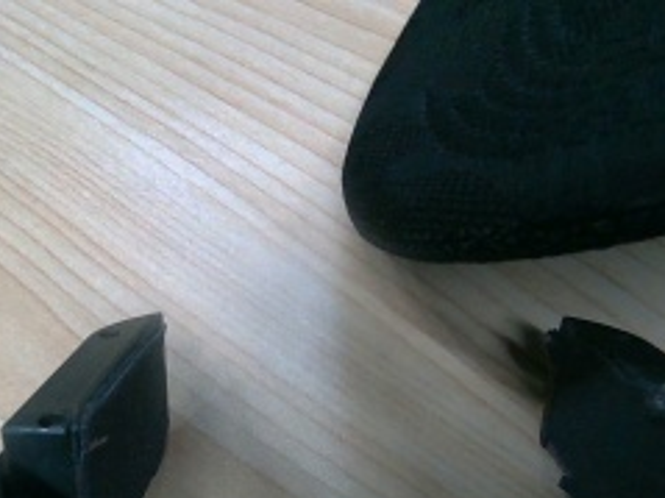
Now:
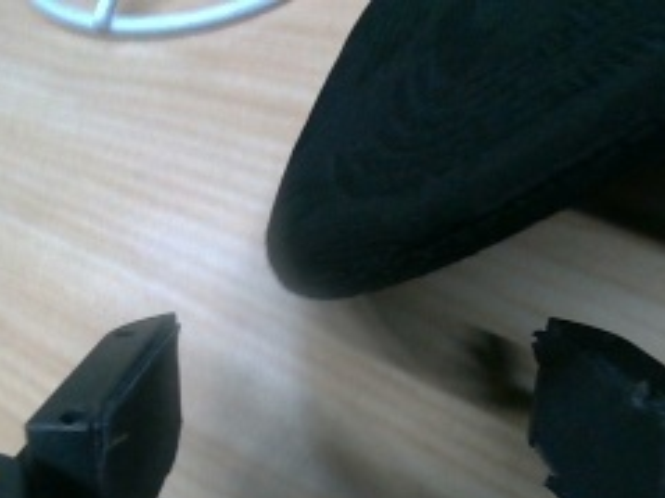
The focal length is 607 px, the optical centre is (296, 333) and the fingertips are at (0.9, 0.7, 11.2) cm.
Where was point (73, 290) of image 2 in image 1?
[109, 168]
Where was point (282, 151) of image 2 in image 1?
[360, 67]
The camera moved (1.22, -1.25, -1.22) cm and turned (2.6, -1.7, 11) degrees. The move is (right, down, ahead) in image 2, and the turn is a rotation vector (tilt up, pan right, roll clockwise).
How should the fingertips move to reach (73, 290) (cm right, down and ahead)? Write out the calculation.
In image 1: (109, 168)
Lens distortion: small
Corrected for the turn = (109, 168) rotated by (-2.6, 1.7, -11) degrees = (105, 235)
Shift in y = 235 - 290 = -55 px
Pixels from centre = 235 - 333 = -98 px
Depth = (focal length * move down - pixels from centre * move ahead) / shift = (607 * (-1.25) - (-98) * (-1.22)) / (-55) = (-758.75 - 119.56) / (-55) = -878.31 / (-55) = 16.0 cm
Right of the camera = (x - centre x) * depth / focal length = (73 - 296) * 16.0 / 607 = -5.9 cm
Down from the camera = (y - centre y) * depth / focal length = (290 - 333) * 16.0 / 607 = -1.1 cm
Offset = (right, down, depth) - fingertips = (-5.9, -1.1, 16.0) - (0.9, 0.7, 11.2) = (-6.8, -1.8, 4.8) cm
Is that point where the fingertips would close? no
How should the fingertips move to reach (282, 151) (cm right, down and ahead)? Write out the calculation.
In image 1: (360, 67)
Lens distortion: small
Corrected for the turn = (360, 67) rotated by (-2.6, 1.7, -11) degrees = (328, 90)
Shift in y = 90 - 151 = -61 px
Pixels from centre = 90 - 333 = -243 px
Depth = (focal length * move down - pixels from centre * move ahead) / shift = (607 * (-1.25) - (-243) * (-1.22)) / (-61) = (-758.75 - 296.46) / (-61) = -1055.21 / (-61) = 17.3 cm
Right of the camera = (x - centre x) * depth / focal length = (282 - 296) * 17.3 / 607 = -0.4 cm
Down from the camera = (y - centre y) * depth / focal length = (151 - 333) * 17.3 / 607 = -5.2 cm
Offset = (right, down, depth) - fingertips = (-0.4, -5.2, 17.3) - (0.9, 0.7, 11.2) = (-1.3, -5.9, 6.1) cm
Is that point where the fingertips would close? no
